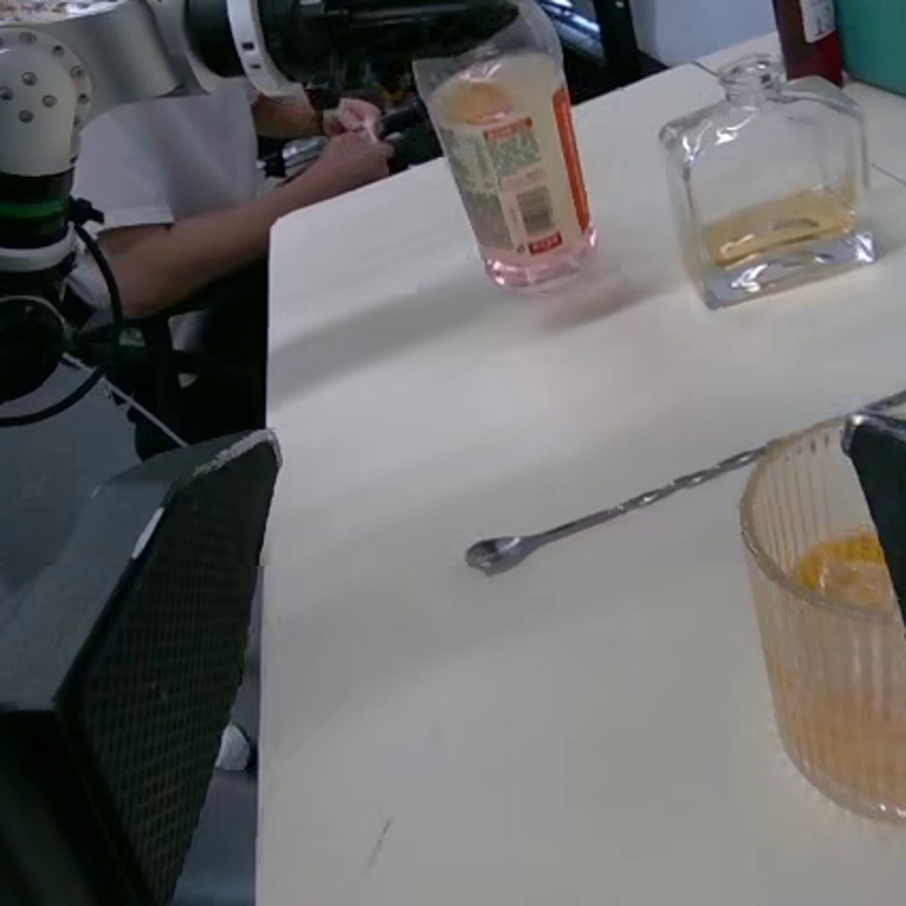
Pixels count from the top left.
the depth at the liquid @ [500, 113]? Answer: Approx. 41.2 centimetres.
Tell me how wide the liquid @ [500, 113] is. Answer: Approx. 6.5 centimetres.
